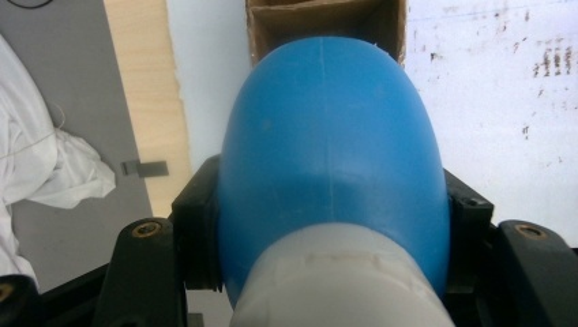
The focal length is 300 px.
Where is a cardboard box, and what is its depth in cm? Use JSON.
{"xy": [284, 21], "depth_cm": 21.9}
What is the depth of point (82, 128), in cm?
109.1
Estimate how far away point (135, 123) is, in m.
0.401
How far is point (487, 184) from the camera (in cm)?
37.0
